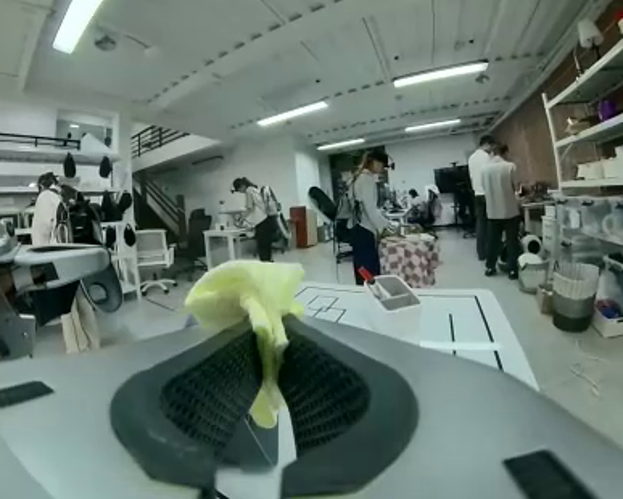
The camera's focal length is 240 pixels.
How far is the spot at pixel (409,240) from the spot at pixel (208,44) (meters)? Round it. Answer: about 2.88 m
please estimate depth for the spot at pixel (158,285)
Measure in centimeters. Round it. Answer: about 325 cm
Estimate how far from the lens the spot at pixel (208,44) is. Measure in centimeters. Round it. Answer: about 189 cm
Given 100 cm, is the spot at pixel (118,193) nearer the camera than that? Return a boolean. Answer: false
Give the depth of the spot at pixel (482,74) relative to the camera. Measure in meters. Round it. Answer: about 2.50 m
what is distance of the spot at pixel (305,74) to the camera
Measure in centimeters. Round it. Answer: about 289 cm
